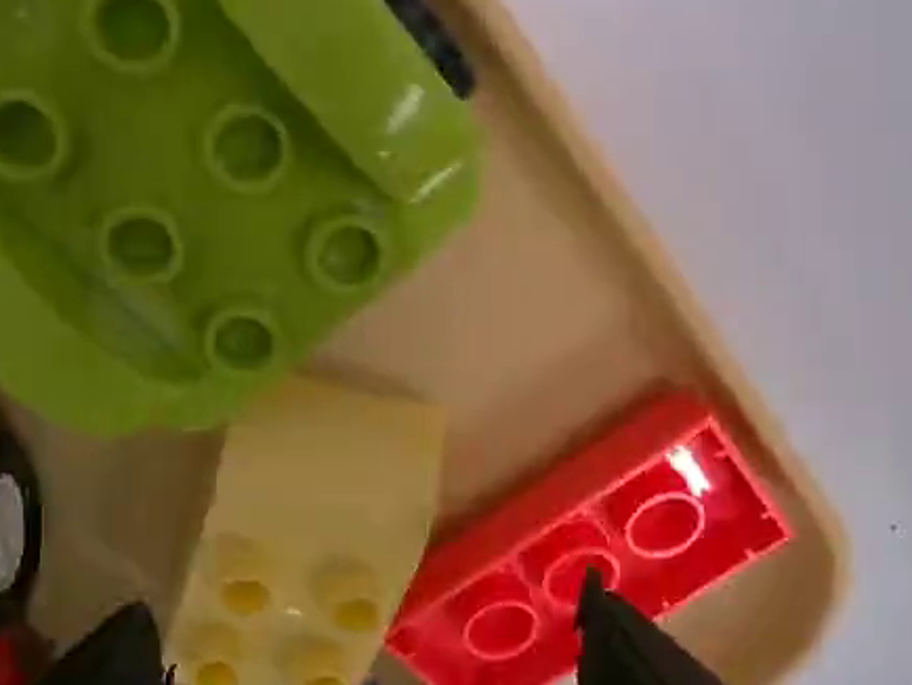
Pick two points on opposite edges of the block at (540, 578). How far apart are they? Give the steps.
Physical size ≈ 6.3 cm
Edge pixels: (406, 661), (741, 456)
Size in pixels = √((741 - 406)² + (661 - 456)²) = 393 px
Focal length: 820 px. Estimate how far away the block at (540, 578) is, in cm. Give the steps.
Depth = focal length × physical size / size in pixels = 820 × 6.3 / 393 = 13.1 cm
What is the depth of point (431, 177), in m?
0.086
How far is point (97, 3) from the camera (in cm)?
7.7
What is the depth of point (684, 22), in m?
0.111
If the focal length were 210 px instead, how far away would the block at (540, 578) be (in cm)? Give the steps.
Depth = focal length × physical size / size in pixels = 210 × 6.3 / 393 = 3.4 cm
